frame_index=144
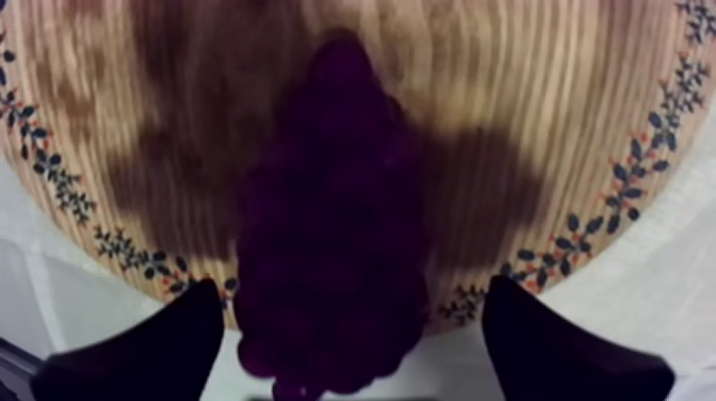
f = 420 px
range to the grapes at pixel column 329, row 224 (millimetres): 110
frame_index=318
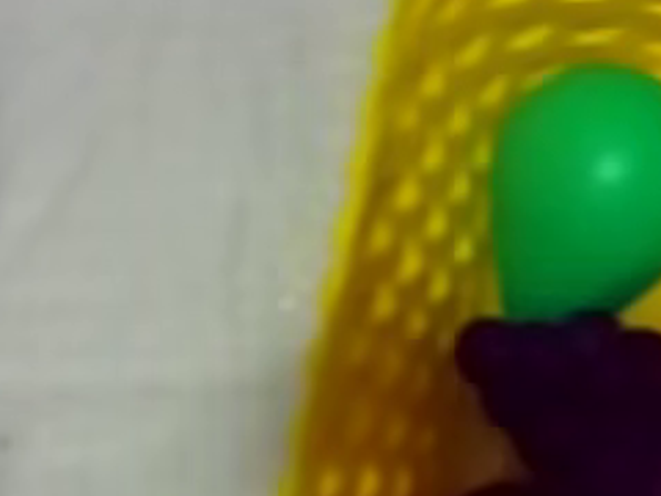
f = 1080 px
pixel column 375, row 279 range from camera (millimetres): 242
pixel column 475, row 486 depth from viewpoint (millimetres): 278
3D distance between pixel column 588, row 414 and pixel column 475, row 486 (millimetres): 46
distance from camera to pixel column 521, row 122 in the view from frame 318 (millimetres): 273
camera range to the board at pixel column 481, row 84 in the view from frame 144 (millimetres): 127
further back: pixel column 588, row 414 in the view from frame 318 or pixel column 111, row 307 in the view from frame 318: pixel column 111, row 307 in the view from frame 318
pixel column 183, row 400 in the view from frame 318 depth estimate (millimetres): 330
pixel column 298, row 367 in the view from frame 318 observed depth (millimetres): 325
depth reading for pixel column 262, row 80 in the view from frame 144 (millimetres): 129
